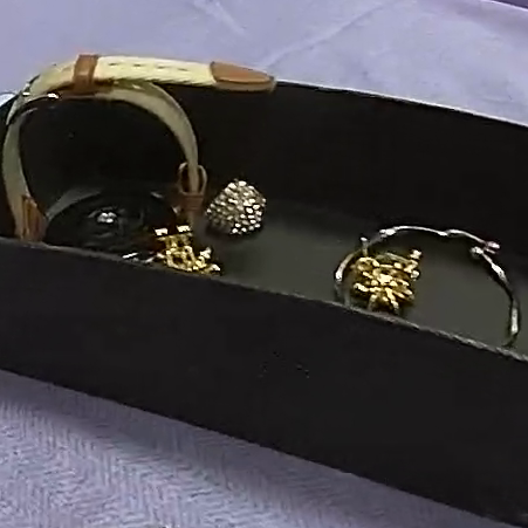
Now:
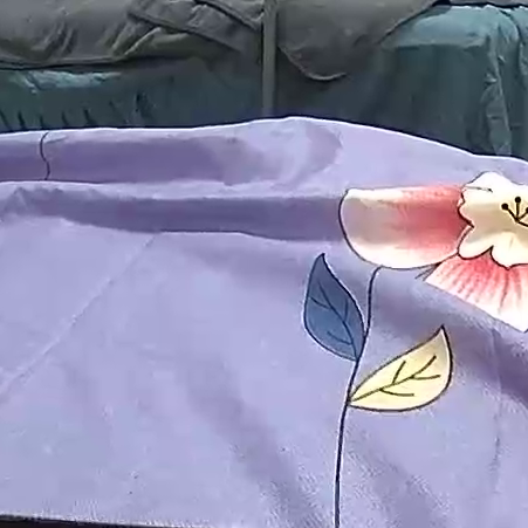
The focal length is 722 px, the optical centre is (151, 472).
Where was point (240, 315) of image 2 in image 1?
[515, 59]
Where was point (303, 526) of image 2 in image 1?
out of view
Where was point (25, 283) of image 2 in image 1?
out of view
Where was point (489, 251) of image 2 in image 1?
out of view
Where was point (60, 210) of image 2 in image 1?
out of view
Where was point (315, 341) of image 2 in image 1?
out of view
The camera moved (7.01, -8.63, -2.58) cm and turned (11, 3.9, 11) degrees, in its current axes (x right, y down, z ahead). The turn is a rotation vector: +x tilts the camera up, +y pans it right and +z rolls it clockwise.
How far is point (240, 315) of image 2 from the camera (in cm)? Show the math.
Match in image 1: (515, 59)
Lens distortion: too large to triangulate
Depth by eye: about 32.2 cm
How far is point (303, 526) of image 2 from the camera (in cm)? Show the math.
Match in image 1: out of view, so can't triangulate
Depth by eye: about 23.3 cm
